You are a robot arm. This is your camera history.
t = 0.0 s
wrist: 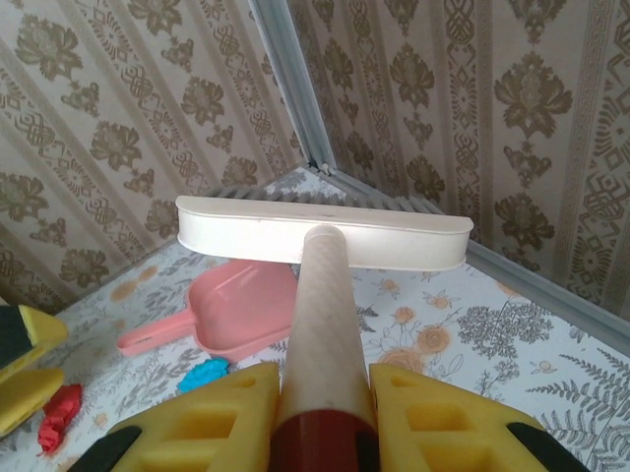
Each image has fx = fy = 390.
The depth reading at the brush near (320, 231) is 7 inches.
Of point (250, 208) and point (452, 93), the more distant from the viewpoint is point (452, 93).
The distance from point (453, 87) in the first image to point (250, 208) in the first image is 11 inches.
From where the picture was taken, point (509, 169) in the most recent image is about 15 inches away.
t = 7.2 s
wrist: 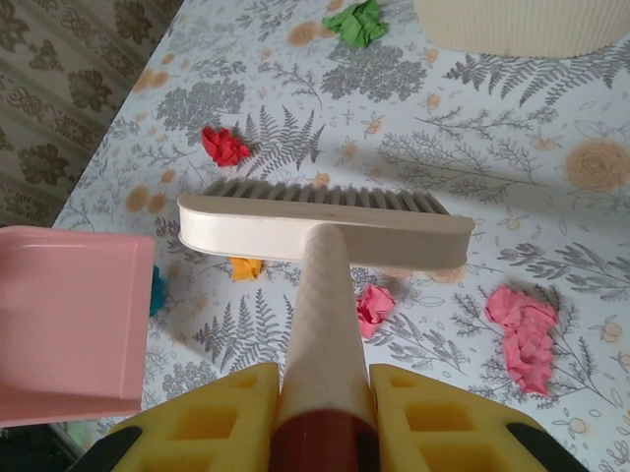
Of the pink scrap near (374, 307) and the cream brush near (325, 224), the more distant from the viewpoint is the pink scrap.
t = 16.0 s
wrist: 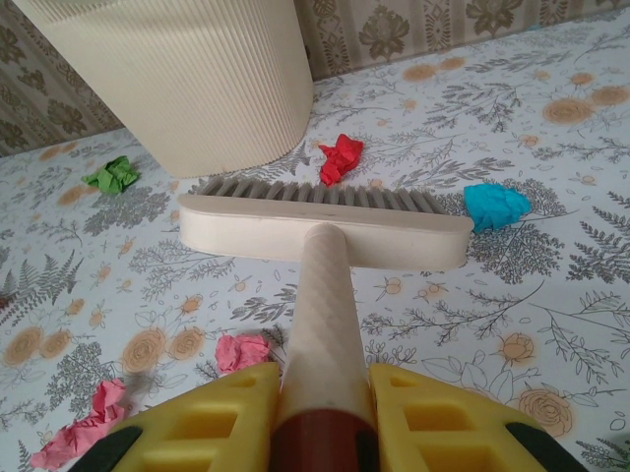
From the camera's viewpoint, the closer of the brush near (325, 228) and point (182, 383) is the brush near (325, 228).
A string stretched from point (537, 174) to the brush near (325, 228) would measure 9 inches.
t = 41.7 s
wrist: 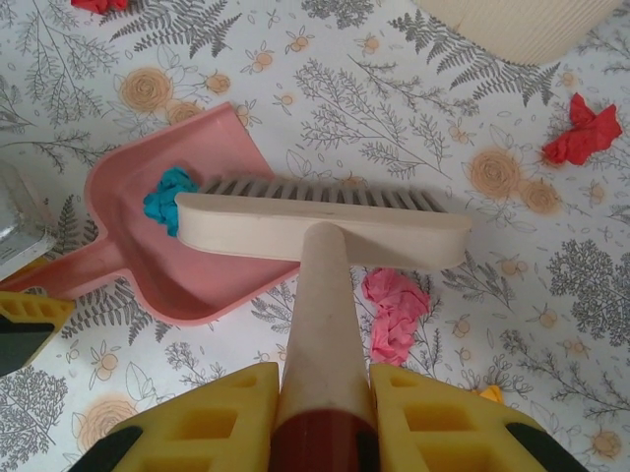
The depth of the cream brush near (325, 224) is 7 inches.
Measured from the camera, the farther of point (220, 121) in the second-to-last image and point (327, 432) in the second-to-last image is point (220, 121) in the second-to-last image.
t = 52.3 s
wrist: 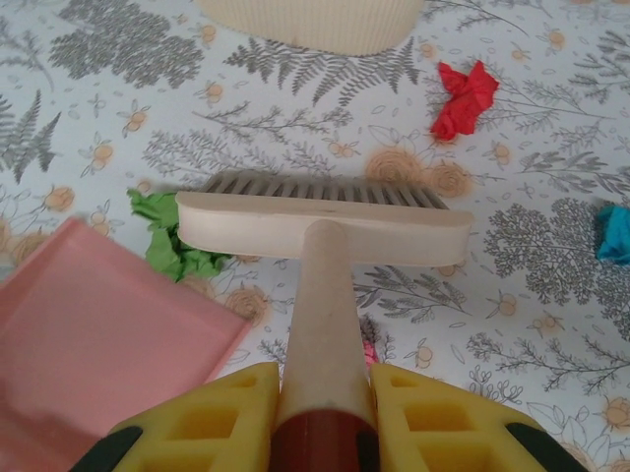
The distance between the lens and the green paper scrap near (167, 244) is 9 inches.
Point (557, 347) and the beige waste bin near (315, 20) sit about 11 inches from each other.
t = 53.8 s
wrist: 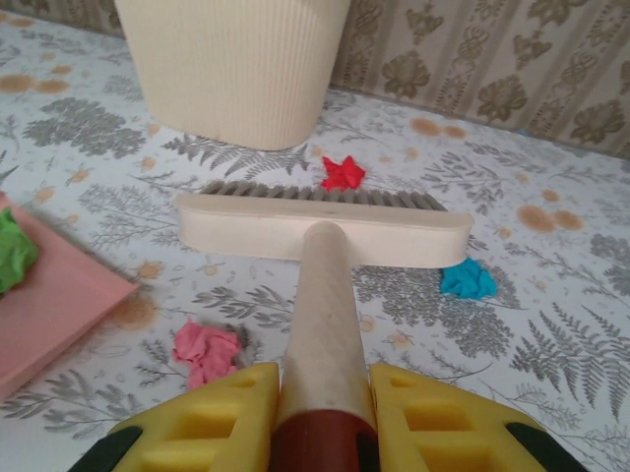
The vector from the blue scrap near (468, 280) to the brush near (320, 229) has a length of 8 inches.
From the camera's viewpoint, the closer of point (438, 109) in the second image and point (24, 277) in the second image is point (24, 277) in the second image.
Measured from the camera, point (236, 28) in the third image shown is 13 inches away.
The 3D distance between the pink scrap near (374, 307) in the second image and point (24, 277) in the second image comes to 11 inches.
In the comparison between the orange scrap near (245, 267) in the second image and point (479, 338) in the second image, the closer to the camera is point (479, 338) in the second image.
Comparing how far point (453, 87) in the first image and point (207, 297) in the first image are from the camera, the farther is point (207, 297) in the first image.
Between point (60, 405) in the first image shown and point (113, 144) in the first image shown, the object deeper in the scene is point (113, 144) in the first image shown.
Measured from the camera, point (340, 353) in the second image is 4 inches away.
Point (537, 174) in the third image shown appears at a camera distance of 13 inches.
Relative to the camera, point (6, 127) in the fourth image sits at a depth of 12 inches.
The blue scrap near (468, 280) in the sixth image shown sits 13 inches from the camera.
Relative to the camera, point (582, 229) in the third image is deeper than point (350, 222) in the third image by 4 inches.
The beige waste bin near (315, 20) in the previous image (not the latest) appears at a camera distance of 11 inches.
